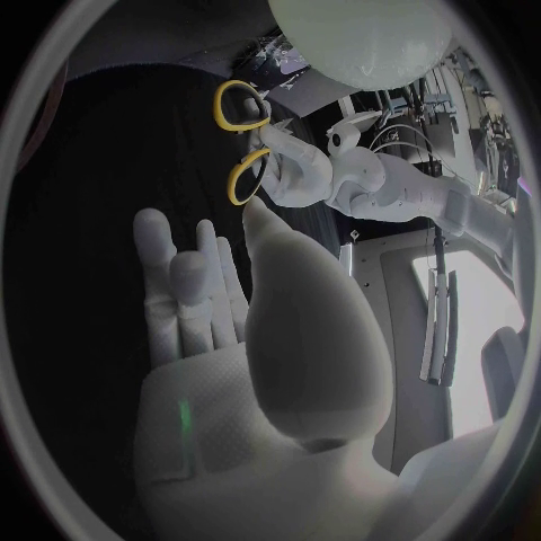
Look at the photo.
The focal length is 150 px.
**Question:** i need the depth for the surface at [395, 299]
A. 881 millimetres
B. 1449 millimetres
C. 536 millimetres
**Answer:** B

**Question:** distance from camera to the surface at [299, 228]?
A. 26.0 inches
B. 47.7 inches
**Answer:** B

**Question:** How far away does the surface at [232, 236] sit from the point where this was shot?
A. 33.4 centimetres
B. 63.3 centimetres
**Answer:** B

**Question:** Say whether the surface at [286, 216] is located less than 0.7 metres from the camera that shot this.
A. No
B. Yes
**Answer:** A

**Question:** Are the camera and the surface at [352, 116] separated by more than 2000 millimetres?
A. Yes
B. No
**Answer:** B

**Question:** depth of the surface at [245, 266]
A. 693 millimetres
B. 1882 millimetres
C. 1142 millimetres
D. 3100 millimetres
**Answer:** A

